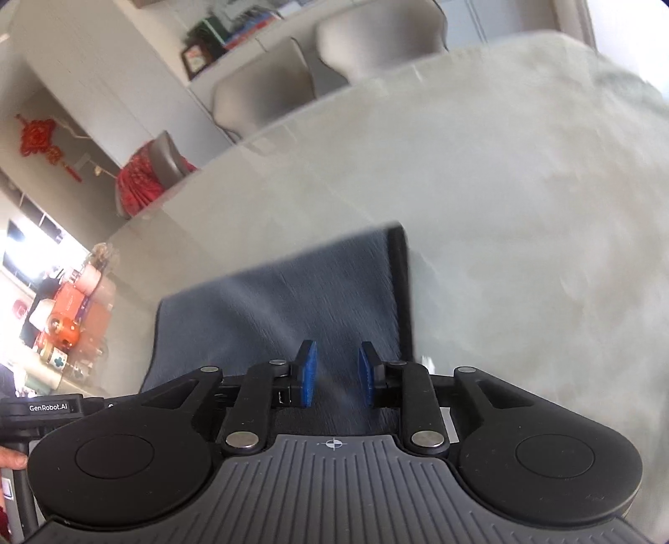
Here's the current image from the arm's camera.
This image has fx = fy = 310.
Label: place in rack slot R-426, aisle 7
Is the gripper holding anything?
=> No, its jaws are open with nothing gripped between them.
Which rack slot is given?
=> Slot R-426
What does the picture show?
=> A black gripper is pointed at a dark grey folded cloth on a pale, shiny marbled table, with chairs in the background.
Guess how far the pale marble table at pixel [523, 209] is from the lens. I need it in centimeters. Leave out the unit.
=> 18.9
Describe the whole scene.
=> A dark grey cloth lies folded on a glossy, pale marbled table in front of an open black gripper with blue on its fingertips. Light-coloured chairs stand along the far side, and a red ornament hangs on the wall to the left. Orange and other items are gathered at the table's left end, and a hand shows at the left edge.
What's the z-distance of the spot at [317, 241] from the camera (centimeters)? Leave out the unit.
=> 27.9
